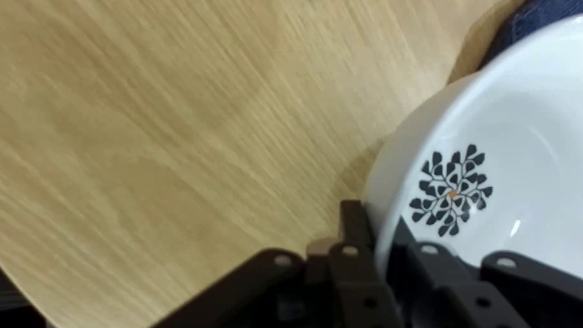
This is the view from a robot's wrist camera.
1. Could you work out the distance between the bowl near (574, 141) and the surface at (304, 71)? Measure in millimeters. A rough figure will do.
~136 mm
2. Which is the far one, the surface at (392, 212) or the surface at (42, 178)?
the surface at (42, 178)
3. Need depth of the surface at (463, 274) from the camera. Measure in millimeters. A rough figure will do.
~117 mm
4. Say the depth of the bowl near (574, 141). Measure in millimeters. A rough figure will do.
~208 mm
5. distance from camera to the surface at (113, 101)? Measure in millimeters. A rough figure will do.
~232 mm
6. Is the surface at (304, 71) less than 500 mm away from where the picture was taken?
yes
